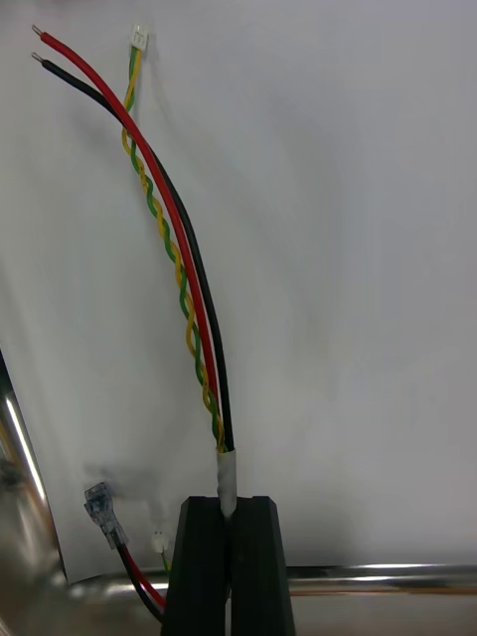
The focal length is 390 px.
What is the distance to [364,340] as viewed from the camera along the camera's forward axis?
122 millimetres

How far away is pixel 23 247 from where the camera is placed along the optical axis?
12.1cm

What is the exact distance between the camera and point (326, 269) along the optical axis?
116 millimetres

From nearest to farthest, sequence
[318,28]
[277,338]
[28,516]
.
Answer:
[318,28], [277,338], [28,516]

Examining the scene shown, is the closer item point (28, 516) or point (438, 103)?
point (438, 103)

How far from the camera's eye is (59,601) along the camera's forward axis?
6.01 inches

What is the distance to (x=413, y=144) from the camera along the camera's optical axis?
0.341 feet

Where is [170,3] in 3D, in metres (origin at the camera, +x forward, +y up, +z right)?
(0.098, 0.079, -0.015)

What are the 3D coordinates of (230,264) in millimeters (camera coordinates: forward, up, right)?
(118, 16, 0)

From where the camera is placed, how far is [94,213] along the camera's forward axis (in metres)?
0.116

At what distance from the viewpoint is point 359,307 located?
0.391 feet

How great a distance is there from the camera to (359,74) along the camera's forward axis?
0.326 ft

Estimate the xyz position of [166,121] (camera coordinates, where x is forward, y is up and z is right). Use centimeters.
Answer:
(10.6, 5.4, -1.7)

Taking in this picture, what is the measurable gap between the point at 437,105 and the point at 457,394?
86mm

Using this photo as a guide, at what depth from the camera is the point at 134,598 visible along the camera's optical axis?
0.508 ft

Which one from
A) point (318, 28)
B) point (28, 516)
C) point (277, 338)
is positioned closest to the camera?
point (318, 28)

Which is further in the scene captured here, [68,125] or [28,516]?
[28,516]

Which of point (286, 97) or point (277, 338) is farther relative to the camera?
point (277, 338)

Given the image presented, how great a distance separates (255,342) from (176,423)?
4.2cm

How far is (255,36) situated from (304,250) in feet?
0.185

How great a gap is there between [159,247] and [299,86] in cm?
5.8

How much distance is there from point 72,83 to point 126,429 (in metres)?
0.109

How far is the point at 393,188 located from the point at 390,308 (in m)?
0.035
